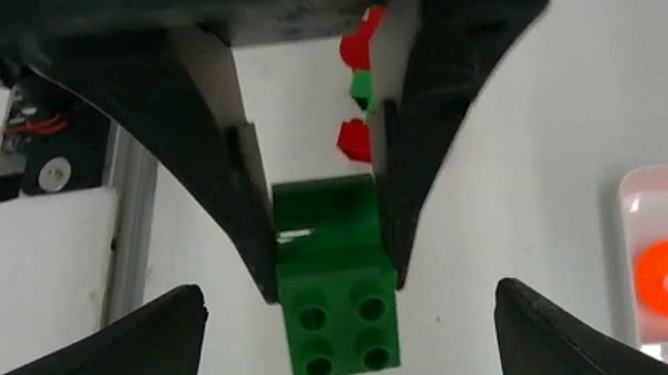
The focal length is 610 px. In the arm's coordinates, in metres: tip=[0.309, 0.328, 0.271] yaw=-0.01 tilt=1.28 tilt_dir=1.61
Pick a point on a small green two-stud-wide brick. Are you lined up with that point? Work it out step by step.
Small green two-stud-wide brick: at (338, 278)
Spot straight below the gripper: (348, 296)
Error right in the picture ≈ -0.005 m
Error up in the picture ≈ 0.009 m
Picture right, in the arm's axes = (cos(yaw), sin(yaw)) = (cos(-0.01), sin(-0.01)) = (1.000, -0.010)
Picture up, in the arm's axes = (-sin(yaw), cos(yaw)) = (0.010, 1.000)
Move = error right × picture right + error up × picture up = -0.005 × (1.000, -0.010) + 0.009 × (0.010, 1.000) = (-0.005, 0.009) m
Goal = tip + move = (0.309, 0.328) + (-0.005, 0.009) = (0.304, 0.337) m
Distance to move = √((-0.005)² + 0.009²) = 0.010 m
Lined up (within 0.02 m)? 0.010 < 0.02, so yes
